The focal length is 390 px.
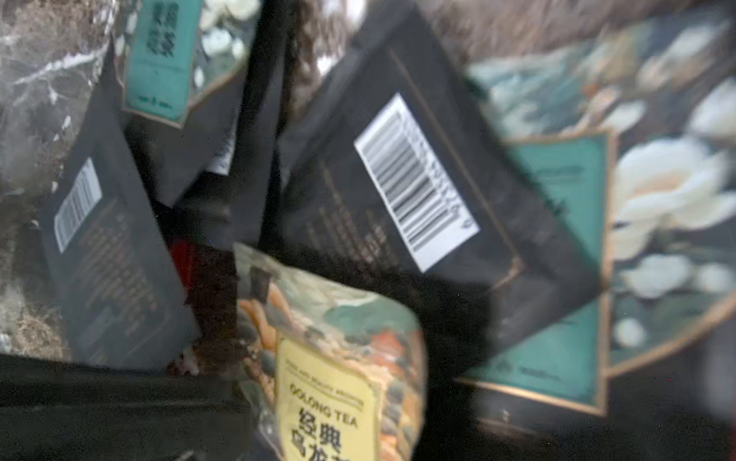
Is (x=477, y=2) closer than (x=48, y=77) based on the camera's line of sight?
Yes

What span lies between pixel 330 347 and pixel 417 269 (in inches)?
1.08

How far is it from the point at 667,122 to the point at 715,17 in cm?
1.9

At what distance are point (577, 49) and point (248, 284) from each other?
0.319 ft

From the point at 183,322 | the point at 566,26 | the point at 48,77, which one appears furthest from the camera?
the point at 48,77

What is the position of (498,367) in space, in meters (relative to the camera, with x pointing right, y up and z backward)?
(0.030, -0.029, -0.087)

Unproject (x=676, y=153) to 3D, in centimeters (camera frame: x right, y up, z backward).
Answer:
(5.9, 1.3, -7.5)

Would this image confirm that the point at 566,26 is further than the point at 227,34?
No

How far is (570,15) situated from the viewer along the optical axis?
88mm

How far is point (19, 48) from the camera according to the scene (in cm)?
23.1

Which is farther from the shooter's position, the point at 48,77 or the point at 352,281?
the point at 48,77

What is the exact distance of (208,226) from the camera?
0.121m

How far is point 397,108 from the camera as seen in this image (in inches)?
4.11

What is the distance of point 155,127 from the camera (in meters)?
0.132

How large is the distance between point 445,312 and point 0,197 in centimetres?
27.1

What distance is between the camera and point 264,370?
112mm

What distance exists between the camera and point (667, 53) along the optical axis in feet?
0.255

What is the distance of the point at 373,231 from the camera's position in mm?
105

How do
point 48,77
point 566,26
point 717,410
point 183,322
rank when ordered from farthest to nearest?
point 48,77 > point 183,322 > point 566,26 > point 717,410

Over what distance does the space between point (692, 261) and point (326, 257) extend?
3.29 inches

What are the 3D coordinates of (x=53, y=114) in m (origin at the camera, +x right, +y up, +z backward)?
(-0.156, 0.052, -0.207)

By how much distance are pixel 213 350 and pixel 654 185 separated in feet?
0.440

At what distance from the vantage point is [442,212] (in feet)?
0.312
